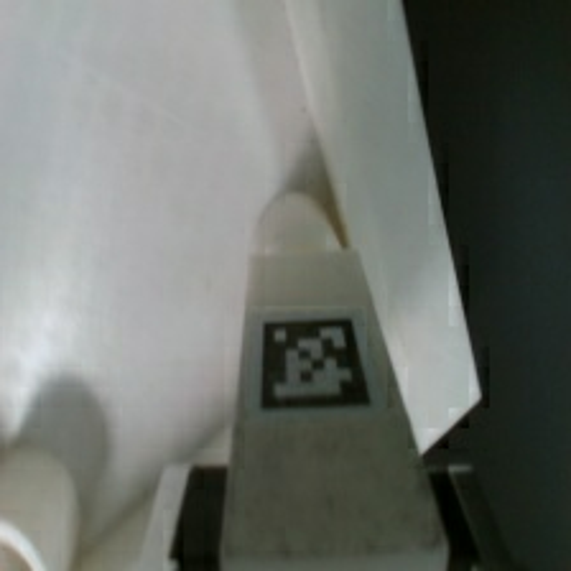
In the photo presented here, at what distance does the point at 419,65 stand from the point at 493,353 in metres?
0.073

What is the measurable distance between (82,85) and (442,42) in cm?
11.9

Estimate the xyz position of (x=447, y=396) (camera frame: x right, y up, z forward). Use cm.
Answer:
(5.2, -2.1, 13.4)

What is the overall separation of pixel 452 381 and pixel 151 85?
0.113 m

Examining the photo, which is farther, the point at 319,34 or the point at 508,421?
the point at 508,421

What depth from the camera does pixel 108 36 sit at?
12.8 cm

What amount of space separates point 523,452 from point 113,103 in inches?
7.08

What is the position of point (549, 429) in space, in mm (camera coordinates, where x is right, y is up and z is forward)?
(111, -36, 173)

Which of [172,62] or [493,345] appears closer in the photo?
[172,62]

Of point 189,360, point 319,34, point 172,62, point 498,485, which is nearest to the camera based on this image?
point 319,34

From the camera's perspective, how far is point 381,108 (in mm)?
114

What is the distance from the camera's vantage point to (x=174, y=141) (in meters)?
0.136

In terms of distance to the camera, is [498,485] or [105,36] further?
[498,485]

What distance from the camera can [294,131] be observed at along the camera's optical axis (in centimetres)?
13.8

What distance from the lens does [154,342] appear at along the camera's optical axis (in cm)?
14.9

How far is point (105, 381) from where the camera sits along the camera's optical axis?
0.493ft

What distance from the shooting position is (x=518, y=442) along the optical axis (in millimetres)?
173

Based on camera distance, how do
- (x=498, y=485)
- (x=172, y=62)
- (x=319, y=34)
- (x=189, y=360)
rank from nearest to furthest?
(x=319, y=34) → (x=172, y=62) → (x=189, y=360) → (x=498, y=485)

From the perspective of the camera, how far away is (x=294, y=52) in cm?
13.3

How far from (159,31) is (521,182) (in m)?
0.132

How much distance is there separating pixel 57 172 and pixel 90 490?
0.071 metres

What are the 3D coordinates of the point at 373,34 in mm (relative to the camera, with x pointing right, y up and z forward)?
(23, 38, 110)

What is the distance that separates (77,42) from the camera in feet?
0.418
